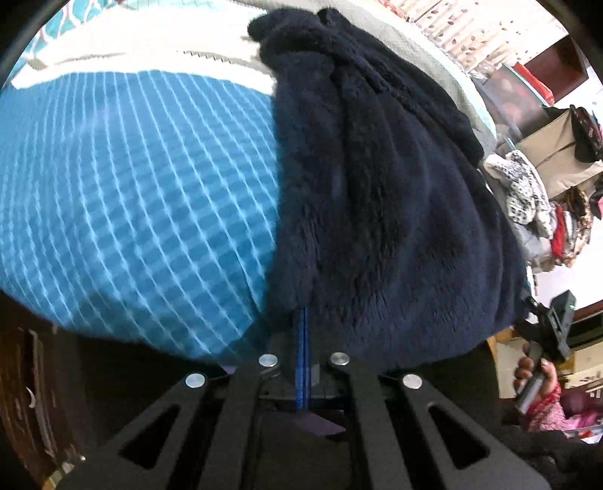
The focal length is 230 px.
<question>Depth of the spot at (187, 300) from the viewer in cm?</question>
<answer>10.4 cm, roughly.</answer>
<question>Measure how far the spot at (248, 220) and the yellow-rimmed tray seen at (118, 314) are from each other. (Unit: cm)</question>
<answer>There isn't a yellow-rimmed tray in this view.</answer>
